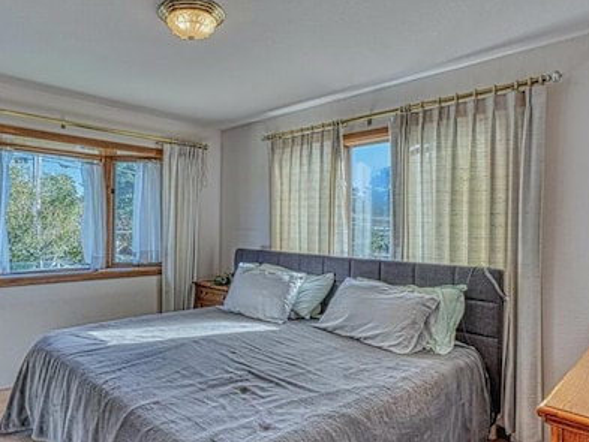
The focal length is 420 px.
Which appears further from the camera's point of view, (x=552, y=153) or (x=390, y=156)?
(x=390, y=156)

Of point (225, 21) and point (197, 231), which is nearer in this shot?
point (225, 21)

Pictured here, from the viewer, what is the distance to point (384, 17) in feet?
7.22

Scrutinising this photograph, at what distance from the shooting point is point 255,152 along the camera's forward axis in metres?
4.25

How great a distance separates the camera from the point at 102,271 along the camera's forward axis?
3568 mm

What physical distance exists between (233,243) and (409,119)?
2.19 meters

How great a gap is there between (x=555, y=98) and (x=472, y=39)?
57cm

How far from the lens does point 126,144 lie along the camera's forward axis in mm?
3704

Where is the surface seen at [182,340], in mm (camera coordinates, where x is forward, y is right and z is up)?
(2366, -657, -692)

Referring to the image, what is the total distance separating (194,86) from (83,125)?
108 centimetres

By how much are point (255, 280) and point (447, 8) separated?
2106mm

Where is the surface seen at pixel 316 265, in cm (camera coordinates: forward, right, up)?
(349, 16, -36)

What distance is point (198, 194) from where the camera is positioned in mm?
4243

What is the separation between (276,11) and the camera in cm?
206

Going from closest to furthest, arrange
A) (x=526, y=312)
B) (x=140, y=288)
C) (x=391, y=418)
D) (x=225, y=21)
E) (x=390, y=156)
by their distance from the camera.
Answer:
(x=391, y=418) < (x=225, y=21) < (x=526, y=312) < (x=390, y=156) < (x=140, y=288)

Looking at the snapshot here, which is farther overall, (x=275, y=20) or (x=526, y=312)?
(x=526, y=312)

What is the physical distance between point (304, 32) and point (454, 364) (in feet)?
6.29

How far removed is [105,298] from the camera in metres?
3.58

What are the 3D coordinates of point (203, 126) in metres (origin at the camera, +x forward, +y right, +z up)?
(4.39, -0.99, 1.00)

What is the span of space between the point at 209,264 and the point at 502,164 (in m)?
2.88

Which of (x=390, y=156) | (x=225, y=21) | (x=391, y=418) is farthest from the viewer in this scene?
(x=390, y=156)

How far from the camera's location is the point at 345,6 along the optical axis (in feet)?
6.77

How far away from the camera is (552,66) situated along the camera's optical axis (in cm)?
264
